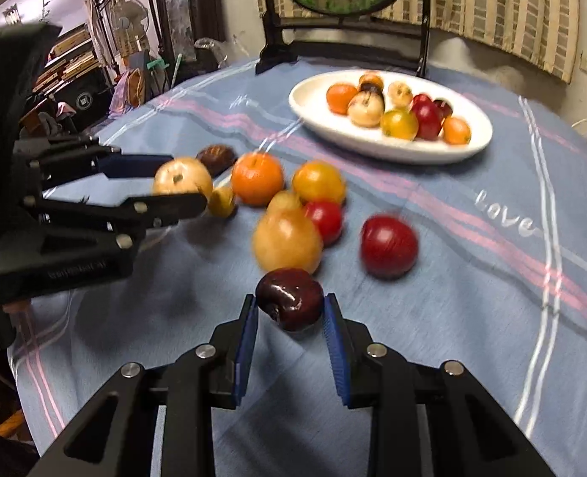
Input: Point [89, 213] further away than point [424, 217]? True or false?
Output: false
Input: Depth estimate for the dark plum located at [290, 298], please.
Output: approximately 4.3 in
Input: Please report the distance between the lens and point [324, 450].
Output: approximately 3.8 in
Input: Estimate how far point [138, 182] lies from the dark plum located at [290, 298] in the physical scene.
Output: approximately 9.6 in
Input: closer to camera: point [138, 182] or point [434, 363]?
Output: point [434, 363]
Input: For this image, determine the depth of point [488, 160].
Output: approximately 8.7 in
